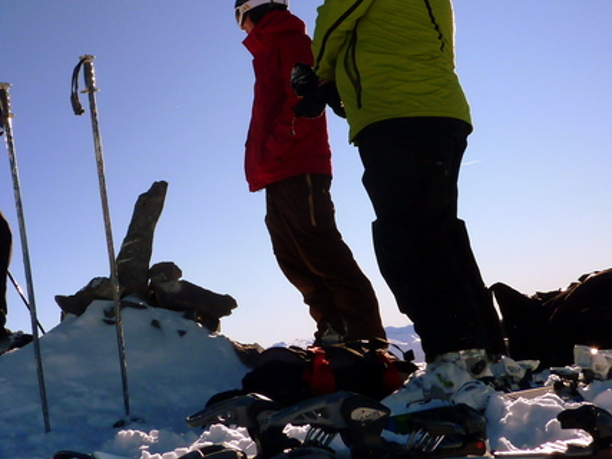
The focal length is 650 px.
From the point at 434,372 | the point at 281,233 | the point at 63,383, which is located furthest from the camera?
the point at 281,233

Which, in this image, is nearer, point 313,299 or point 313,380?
point 313,380

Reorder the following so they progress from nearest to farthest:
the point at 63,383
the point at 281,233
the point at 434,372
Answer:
1. the point at 434,372
2. the point at 63,383
3. the point at 281,233

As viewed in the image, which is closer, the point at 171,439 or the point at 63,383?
the point at 171,439

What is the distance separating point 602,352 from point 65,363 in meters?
3.14

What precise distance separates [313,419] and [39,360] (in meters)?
2.13

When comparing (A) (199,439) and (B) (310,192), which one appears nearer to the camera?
(A) (199,439)

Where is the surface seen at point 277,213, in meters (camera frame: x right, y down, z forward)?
(-0.21, -0.13, 4.72)

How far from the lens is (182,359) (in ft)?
15.1

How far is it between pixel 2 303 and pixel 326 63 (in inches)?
105

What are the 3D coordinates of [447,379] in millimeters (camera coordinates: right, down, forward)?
(586, 608, 2784)

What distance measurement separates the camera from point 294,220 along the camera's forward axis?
15.0ft

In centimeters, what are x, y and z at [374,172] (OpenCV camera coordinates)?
(32, -27, 300)

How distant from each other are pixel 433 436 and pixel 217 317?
3734 millimetres

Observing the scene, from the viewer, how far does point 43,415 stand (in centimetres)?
337

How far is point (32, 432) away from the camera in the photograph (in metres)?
3.30

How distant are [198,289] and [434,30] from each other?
3.09m

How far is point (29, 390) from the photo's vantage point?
153 inches

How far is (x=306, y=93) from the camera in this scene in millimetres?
3413

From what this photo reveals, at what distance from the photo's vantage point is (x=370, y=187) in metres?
3.04

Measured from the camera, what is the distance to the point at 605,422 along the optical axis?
169 cm

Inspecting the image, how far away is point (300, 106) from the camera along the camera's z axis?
3406 mm

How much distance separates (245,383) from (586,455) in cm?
163
